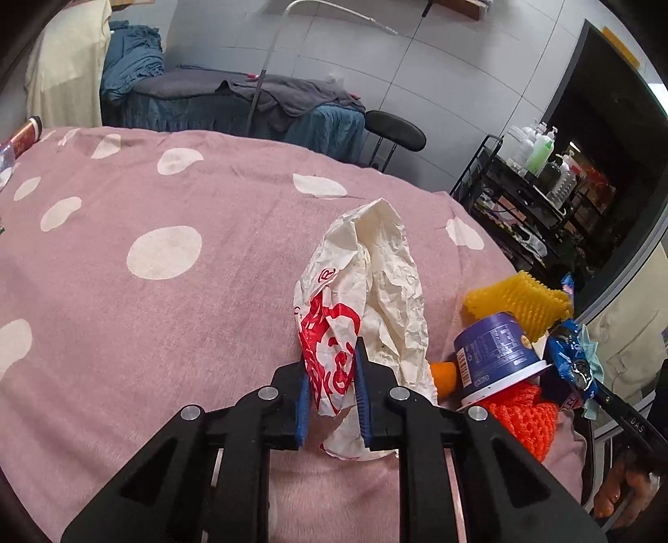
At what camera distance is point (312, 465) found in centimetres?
10.9

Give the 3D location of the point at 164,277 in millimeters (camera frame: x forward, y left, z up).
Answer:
(165, 130, 3)

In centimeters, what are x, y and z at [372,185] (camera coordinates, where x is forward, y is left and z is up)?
(33.7, -5.2, 13.2)

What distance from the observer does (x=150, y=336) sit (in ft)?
0.432

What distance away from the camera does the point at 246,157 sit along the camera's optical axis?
0.999 ft

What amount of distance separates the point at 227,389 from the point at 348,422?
7.0cm

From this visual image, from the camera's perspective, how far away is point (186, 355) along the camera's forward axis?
0.134 meters

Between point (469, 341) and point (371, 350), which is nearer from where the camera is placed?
point (371, 350)

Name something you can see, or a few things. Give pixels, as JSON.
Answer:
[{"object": "white-and-red wrapper", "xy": [368, 309]}]

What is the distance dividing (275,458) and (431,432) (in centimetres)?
8.9

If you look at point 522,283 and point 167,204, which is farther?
point 167,204

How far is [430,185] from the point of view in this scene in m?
1.213

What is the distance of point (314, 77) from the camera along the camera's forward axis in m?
1.115

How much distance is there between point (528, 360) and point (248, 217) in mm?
268

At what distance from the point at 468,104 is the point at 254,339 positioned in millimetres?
1329

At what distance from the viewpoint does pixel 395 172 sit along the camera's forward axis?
125.9cm

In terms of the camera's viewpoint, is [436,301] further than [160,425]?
Yes

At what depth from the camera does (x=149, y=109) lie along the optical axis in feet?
2.577
